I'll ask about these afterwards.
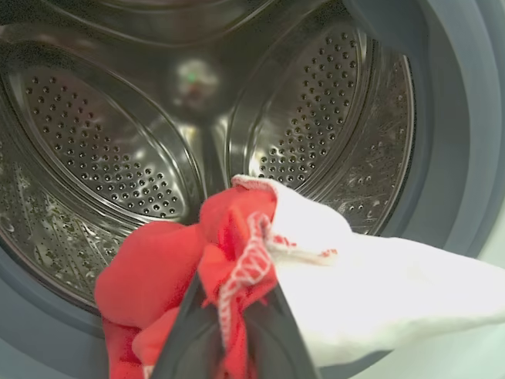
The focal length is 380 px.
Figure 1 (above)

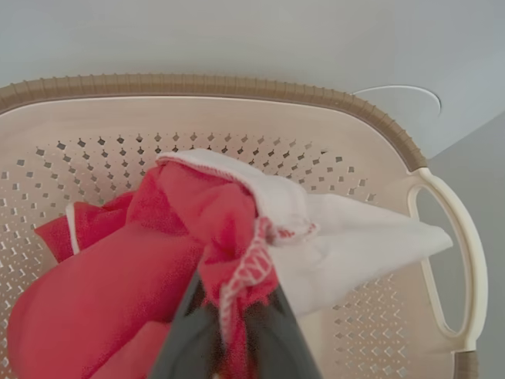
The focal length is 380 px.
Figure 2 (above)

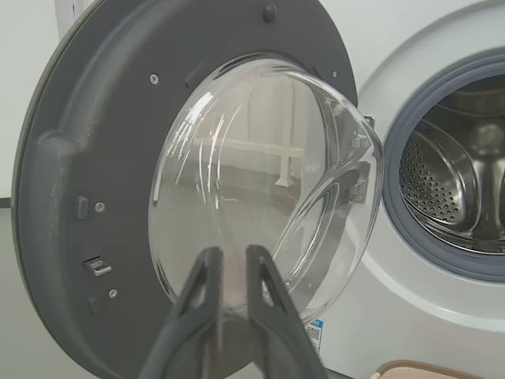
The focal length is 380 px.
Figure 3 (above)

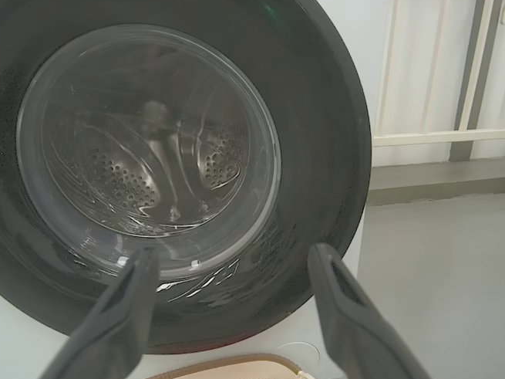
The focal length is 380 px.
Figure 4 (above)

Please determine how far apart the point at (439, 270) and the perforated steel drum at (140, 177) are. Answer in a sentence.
The 3D distance between the point at (439, 270) and the perforated steel drum at (140, 177) comes to 93.9 cm.
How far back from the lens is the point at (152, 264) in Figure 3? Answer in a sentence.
The point at (152, 264) in Figure 3 sits 33.6 cm from the camera.
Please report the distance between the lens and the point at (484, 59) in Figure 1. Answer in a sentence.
The distance between the lens and the point at (484, 59) in Figure 1 is 17.4 cm.
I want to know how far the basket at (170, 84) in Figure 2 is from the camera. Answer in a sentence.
In camera coordinates, the basket at (170, 84) in Figure 2 has a depth of 26.9 cm.
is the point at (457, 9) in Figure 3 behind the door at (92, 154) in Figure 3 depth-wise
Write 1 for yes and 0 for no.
1
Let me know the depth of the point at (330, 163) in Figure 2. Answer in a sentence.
The point at (330, 163) in Figure 2 lies at roughly 28.9 cm from the camera.
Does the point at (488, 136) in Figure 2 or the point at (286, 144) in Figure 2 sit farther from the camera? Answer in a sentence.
When the point at (488, 136) in Figure 2 and the point at (286, 144) in Figure 2 are compared by camera distance, the farther is the point at (488, 136) in Figure 2.
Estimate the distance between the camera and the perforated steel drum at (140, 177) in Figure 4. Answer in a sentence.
From the lens, the perforated steel drum at (140, 177) in Figure 4 is about 52.6 cm away.
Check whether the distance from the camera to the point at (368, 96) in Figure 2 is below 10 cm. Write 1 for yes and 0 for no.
0
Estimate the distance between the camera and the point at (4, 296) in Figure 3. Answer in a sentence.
Seen from the camera, the point at (4, 296) in Figure 3 lies at a depth of 101.8 cm.
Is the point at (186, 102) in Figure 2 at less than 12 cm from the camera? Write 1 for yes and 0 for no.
0
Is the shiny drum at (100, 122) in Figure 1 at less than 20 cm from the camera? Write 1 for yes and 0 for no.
0
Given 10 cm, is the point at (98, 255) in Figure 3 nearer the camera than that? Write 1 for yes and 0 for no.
0
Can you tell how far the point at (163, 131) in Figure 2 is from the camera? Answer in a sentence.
Relative to the camera, the point at (163, 131) in Figure 2 sits at a depth of 28.9 cm.
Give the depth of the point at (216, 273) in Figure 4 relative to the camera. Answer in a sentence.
The depth at the point at (216, 273) in Figure 4 is 51.9 cm.
